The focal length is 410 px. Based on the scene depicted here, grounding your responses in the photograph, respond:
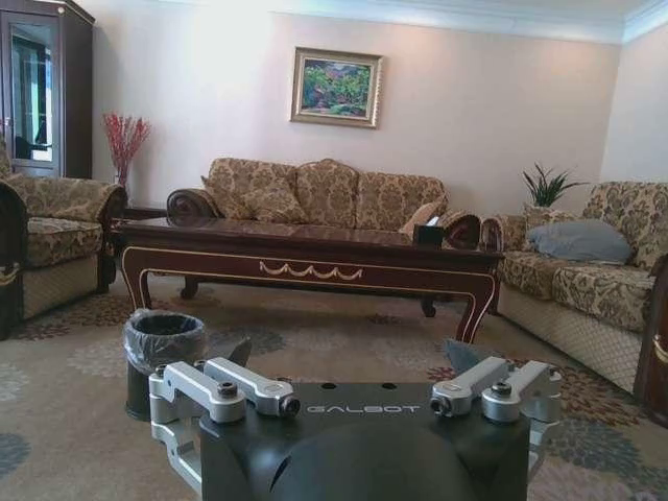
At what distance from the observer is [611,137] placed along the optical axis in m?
3.754

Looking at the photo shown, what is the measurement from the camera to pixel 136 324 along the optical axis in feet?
4.103

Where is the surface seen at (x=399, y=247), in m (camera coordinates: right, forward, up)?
(0.305, 1.776, 0.023)

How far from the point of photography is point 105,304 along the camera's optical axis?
2.268 meters

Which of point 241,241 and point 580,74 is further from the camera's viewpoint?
point 580,74

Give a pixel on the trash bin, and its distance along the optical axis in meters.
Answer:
[162, 354], 1.157 meters

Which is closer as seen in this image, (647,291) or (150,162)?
(647,291)

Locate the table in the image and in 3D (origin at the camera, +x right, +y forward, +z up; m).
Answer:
[303,251], at (-0.111, 1.799, 0.009)

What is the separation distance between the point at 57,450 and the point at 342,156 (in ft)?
10.535

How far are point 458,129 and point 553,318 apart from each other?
2277 mm

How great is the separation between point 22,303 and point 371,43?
3315mm

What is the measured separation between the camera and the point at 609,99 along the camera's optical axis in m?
3.779

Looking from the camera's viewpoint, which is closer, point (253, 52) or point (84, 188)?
point (84, 188)

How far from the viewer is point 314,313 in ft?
8.019

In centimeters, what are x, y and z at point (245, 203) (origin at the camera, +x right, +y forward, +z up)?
(-66.8, 330.9, 40.5)

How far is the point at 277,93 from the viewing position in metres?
3.710

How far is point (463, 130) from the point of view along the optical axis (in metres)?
3.789

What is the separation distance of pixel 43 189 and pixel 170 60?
1902 mm

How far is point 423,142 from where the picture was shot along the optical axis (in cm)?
379.7
